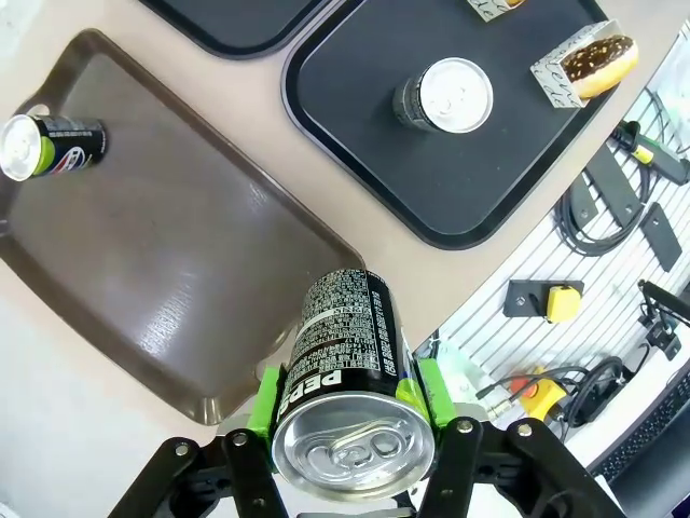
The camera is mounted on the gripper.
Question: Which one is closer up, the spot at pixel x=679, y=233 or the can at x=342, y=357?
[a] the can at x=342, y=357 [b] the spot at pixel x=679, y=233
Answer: a

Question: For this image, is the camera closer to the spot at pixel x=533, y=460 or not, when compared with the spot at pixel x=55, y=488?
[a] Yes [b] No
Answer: a

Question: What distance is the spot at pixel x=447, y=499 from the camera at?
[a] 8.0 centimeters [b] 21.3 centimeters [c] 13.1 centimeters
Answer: a

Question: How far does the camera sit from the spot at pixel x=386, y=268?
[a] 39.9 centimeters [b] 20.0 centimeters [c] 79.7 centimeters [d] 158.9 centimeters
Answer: a

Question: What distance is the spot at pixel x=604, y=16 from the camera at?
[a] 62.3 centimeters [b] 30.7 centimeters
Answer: b

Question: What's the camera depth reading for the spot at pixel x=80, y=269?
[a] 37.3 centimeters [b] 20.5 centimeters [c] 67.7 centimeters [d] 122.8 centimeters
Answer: a

